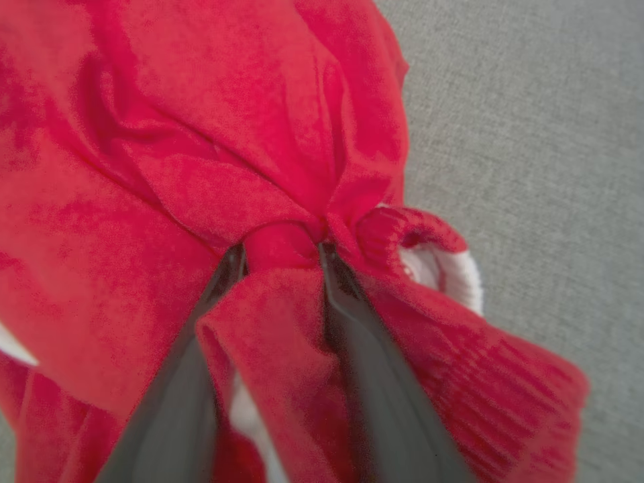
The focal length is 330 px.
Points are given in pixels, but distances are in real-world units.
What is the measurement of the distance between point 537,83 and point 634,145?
35 mm

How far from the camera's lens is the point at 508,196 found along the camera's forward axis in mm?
102

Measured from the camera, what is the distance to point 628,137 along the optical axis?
0.108 m

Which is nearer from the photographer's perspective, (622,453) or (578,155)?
(622,453)

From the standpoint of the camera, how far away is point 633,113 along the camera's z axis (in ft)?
0.362

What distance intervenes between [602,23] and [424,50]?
0.068m

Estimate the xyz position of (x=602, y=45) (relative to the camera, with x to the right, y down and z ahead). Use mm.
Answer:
(99, -70, 119)

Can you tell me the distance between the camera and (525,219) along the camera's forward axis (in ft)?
0.327

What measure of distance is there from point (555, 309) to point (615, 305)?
1.7 centimetres

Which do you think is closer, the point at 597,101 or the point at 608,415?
the point at 608,415

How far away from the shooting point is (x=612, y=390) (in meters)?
0.089

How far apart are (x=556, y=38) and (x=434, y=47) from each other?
4.4cm

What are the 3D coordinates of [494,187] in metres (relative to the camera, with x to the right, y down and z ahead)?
(0.051, -0.016, 0.102)

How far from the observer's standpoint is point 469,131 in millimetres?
108

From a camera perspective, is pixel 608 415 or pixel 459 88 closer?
pixel 608 415

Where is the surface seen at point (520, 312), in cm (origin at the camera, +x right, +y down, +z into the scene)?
(5.3, 1.9, 9.3)

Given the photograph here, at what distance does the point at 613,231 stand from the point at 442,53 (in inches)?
3.04

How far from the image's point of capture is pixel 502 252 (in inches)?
3.84

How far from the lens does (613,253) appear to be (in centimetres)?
9.7

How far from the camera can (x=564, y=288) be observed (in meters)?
0.095

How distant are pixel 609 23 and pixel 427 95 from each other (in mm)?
78
